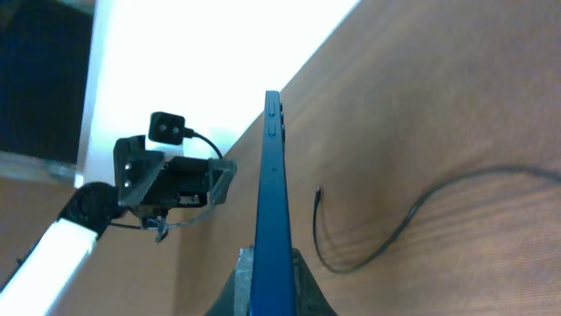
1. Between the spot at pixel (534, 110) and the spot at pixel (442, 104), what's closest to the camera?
The spot at pixel (534, 110).
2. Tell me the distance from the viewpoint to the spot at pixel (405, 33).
Approximately 0.394 metres.
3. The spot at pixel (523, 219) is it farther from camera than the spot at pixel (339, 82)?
Nope.
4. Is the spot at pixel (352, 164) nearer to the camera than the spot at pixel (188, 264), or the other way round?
The spot at pixel (352, 164).
